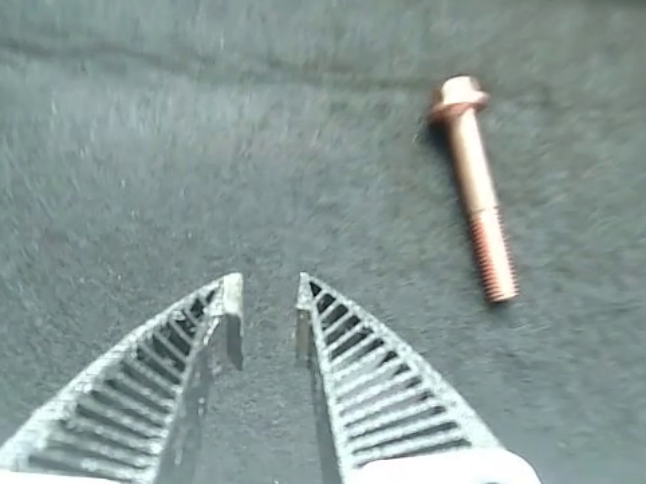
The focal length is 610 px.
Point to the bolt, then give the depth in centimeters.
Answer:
(475,187), 21.9 centimeters

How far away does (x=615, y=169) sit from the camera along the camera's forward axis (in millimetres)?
237

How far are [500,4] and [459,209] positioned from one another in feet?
0.308

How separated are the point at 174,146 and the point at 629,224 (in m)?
0.168

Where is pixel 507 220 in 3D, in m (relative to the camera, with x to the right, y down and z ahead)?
(0.066, -0.008, 0.224)

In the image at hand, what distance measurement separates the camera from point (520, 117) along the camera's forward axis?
237 mm

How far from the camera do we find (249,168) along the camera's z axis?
0.696 ft

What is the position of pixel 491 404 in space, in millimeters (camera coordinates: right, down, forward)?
(54, 53, 205)

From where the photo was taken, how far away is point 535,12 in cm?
25.3

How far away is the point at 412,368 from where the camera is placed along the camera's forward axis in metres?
0.102

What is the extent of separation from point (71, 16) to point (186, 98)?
54mm

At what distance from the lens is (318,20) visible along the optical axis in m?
0.235

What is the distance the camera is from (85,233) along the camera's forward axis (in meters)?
0.195

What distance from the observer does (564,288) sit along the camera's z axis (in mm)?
220

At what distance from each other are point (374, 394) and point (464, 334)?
0.386 feet
